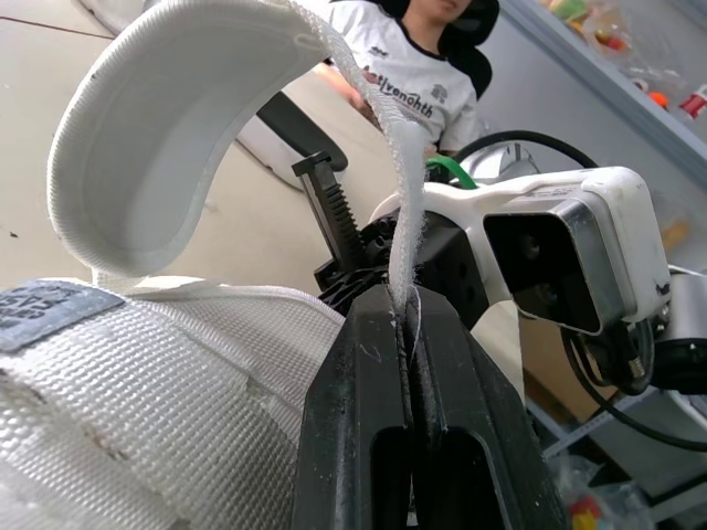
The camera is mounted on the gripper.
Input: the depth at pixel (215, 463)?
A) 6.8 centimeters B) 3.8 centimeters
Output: A)
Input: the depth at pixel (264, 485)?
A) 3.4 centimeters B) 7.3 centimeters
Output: B)
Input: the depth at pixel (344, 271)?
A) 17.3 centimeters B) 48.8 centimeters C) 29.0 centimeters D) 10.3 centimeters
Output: A)
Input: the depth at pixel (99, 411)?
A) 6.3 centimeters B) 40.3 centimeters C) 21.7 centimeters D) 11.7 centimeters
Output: A)
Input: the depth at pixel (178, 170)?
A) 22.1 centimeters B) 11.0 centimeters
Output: B)
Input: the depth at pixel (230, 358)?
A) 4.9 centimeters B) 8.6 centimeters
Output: B)
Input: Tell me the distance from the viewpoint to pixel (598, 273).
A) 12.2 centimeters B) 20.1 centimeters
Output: A)
